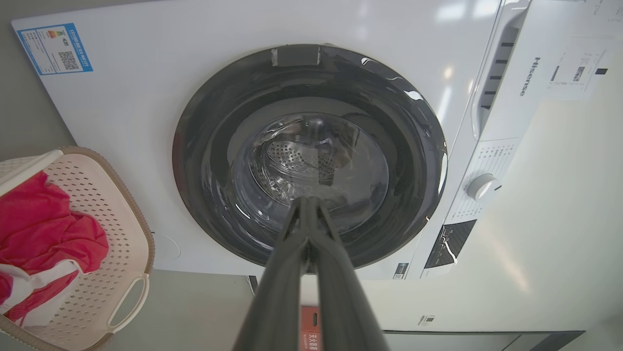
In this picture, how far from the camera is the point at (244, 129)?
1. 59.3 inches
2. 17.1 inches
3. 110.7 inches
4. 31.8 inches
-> 2.
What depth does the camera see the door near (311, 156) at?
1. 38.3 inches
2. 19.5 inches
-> 2.
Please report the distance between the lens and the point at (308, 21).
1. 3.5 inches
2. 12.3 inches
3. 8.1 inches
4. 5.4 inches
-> 2.
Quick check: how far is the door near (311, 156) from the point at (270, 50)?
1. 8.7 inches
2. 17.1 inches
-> 1.
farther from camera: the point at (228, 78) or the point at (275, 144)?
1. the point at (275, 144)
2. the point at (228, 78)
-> 1.
